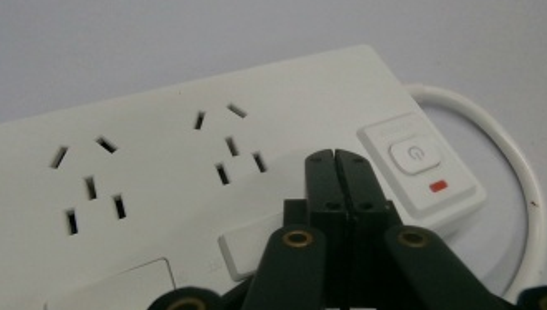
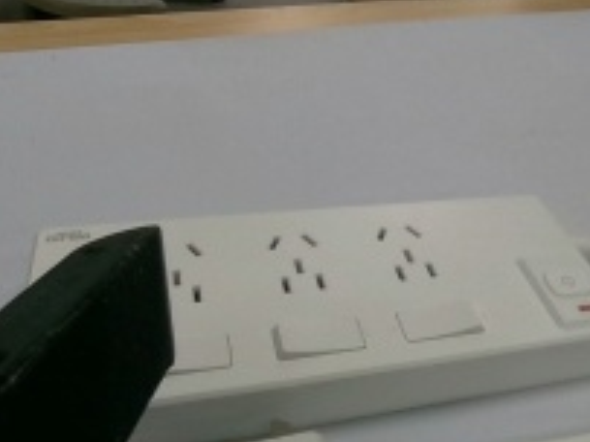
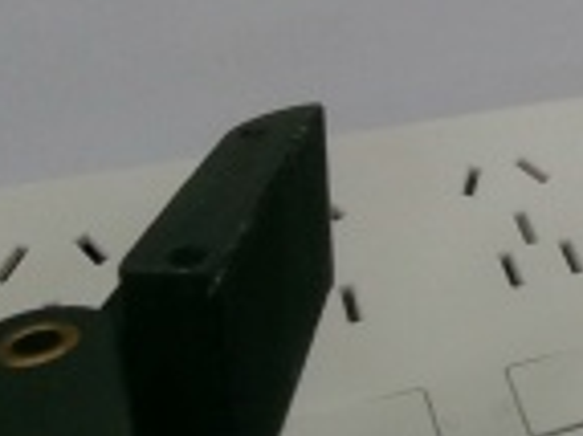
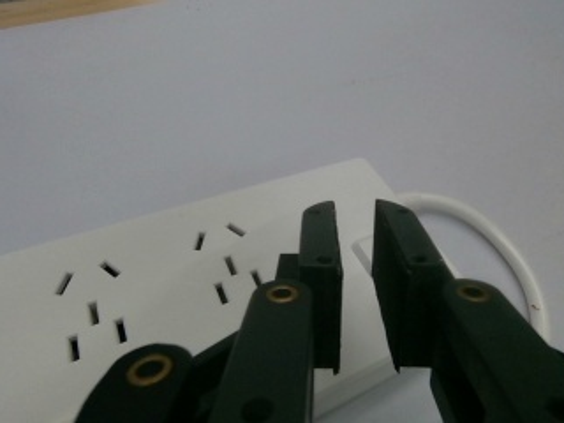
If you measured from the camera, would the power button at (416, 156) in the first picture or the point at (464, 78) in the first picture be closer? The power button at (416, 156) in the first picture.
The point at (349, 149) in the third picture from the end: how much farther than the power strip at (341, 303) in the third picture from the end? About 12.3 cm further away.
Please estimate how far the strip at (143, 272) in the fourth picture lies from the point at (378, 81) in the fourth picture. About 20.8 cm.
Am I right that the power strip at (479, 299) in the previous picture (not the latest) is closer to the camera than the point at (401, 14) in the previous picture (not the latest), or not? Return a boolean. true
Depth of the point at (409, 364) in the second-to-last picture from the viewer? 15.6 cm or so.
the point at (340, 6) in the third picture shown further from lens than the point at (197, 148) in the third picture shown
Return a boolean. true
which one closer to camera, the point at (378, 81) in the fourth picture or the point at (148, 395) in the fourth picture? The point at (148, 395) in the fourth picture is nearer the lens.
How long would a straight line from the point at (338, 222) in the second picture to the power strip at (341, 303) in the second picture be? About 4.6 cm apart.
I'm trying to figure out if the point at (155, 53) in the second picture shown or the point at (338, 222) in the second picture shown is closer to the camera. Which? That's the point at (338, 222) in the second picture shown.
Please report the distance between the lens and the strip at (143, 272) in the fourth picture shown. The strip at (143, 272) in the fourth picture shown sits about 13.2 cm away.
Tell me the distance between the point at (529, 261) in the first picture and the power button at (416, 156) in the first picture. It's about 6.0 cm.
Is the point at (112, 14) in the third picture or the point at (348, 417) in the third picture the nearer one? The closer one is the point at (348, 417) in the third picture.
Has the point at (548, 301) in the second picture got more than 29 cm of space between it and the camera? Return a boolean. false
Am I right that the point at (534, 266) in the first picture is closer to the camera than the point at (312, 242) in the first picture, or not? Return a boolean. false
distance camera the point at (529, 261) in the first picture About 12.7 cm.
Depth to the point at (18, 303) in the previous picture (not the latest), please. The camera is 17.0 cm from the point at (18, 303) in the previous picture (not the latest).
